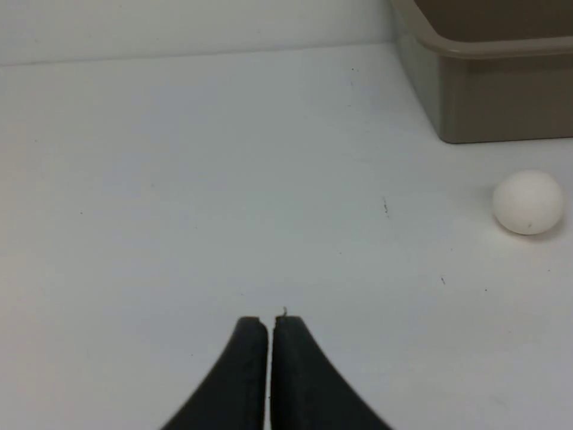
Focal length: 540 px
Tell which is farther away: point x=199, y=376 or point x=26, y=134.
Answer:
Point x=26, y=134 is deeper.
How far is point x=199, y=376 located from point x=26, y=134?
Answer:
About 284 millimetres apart.
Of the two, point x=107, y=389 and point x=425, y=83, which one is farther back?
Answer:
Point x=425, y=83 lies farther out.
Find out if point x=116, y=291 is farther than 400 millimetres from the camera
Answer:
No.
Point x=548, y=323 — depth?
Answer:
Depth: 298 millimetres.
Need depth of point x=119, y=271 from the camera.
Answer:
It's 320 millimetres away.
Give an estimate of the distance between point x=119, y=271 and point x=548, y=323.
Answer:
~243 millimetres
